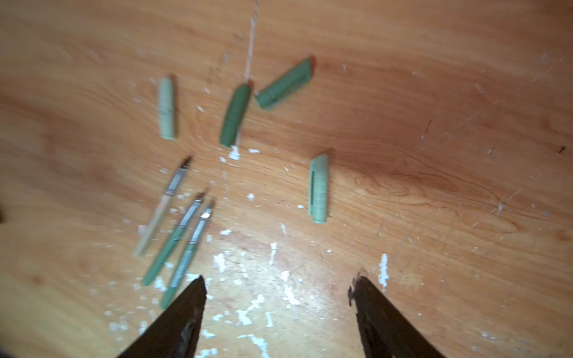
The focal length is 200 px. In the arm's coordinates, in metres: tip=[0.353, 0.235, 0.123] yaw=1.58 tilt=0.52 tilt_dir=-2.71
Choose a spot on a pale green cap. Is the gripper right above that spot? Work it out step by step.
Pale green cap: pixel (319, 188)
Where the gripper would land: (301, 228)
Error right in the picture ≈ 0.017 m
Error up in the picture ≈ 0.038 m
Picture right, in the arm's axes = (cos(yaw), sin(yaw)) = (cos(1.58), sin(1.58)) = (-0.009, 1.000)
Picture up, in the arm's axes = (-sin(yaw), cos(yaw)) = (-1.000, -0.009)
Move = error right × picture right + error up × picture up = 0.017 × (-0.009, 1.000) + 0.038 × (-1.000, -0.009) = (-0.038, 0.017) m
Target = tip + move = (0.353, 0.235) + (-0.038, 0.017) = (0.315, 0.252) m
Length of the move = √((-0.038)² + 0.017²) = 0.042 m
Lined up (within 0.02 m)? 0.042 ≥ 0.02, so no
